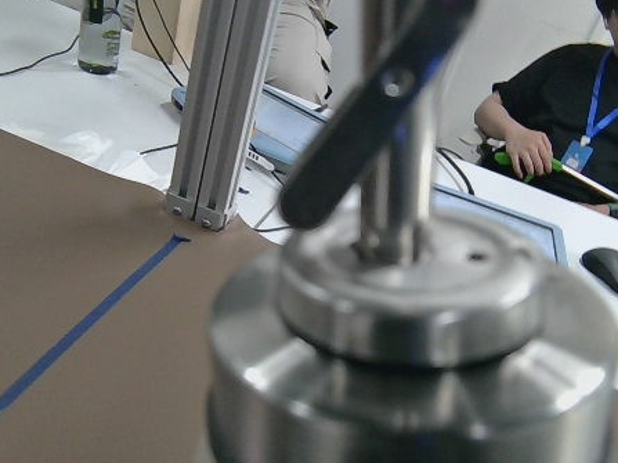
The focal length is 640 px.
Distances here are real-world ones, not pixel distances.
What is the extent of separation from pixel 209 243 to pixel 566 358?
504 millimetres

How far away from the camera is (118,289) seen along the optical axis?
0.55 metres

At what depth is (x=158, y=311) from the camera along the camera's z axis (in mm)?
536

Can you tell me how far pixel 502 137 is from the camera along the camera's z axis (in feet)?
5.56

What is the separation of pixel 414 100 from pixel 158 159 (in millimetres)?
857

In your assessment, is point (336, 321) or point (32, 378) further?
point (32, 378)

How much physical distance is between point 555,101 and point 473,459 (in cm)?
172.3

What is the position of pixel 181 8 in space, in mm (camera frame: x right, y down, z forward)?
(-245, -429, 1248)

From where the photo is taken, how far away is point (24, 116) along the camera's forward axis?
0.96 metres

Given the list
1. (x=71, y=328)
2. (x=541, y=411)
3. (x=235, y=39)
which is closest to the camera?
(x=541, y=411)

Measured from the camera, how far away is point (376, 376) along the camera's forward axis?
0.14m

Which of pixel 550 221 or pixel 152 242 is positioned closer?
pixel 152 242

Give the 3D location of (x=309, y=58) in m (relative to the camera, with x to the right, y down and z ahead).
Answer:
(0.000, -0.384, 1.430)

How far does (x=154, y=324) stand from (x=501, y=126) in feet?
4.58

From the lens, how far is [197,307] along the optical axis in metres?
0.55

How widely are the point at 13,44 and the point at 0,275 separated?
0.80 meters

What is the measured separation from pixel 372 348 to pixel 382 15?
7.2cm

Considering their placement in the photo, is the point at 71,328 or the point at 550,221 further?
the point at 550,221

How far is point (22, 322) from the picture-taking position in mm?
488

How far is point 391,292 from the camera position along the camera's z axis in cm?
14.5

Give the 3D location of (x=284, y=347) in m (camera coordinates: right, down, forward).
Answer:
(-0.006, 0.028, 0.152)

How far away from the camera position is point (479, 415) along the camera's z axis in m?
0.14

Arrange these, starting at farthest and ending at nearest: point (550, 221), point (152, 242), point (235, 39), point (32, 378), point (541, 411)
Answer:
point (550, 221), point (152, 242), point (235, 39), point (32, 378), point (541, 411)
